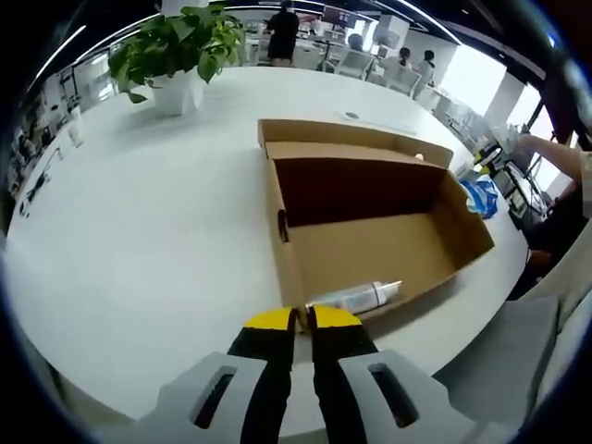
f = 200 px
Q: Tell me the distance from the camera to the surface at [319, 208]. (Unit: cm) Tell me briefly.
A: It's roughly 25.4 centimetres from the lens.
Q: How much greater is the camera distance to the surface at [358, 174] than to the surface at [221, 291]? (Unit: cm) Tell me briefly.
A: 3.7 centimetres.
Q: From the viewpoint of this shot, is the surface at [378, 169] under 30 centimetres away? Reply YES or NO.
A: YES
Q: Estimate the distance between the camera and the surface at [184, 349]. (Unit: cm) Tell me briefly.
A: It's 14.1 centimetres away.
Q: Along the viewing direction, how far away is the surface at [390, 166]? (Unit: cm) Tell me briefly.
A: Roughly 22.7 centimetres.
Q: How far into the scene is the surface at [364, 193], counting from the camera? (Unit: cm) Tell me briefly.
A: Roughly 25.1 centimetres.
